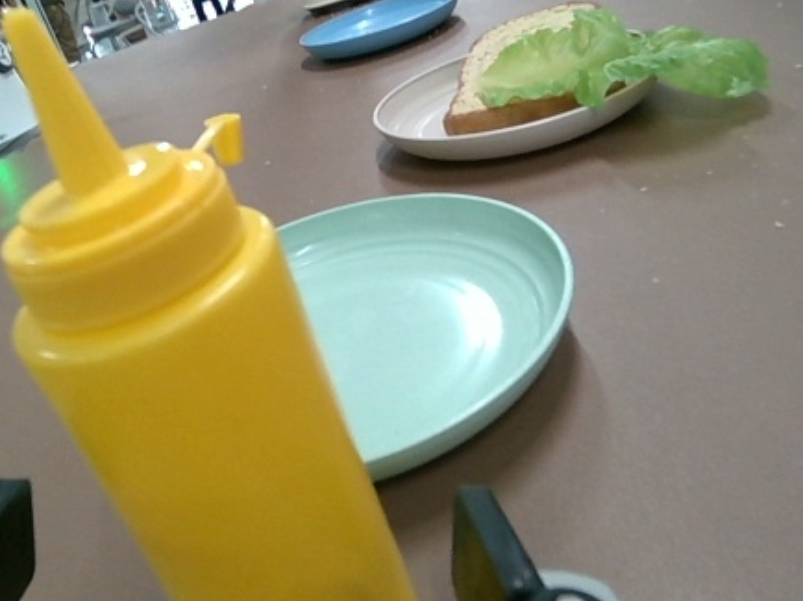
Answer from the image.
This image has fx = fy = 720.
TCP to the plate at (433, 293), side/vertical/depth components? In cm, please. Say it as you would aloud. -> right by eight centimetres, up by two centimetres, forward by seventeen centimetres
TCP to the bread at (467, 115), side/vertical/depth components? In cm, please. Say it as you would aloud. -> right by thirteen centimetres, up by eleven centimetres, forward by thirty-four centimetres
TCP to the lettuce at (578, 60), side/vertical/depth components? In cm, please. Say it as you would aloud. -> right by nineteen centimetres, up by fourteen centimetres, forward by thirty-one centimetres
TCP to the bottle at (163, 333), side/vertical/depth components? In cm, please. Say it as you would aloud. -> left by one centimetre, up by five centimetres, back by six centimetres
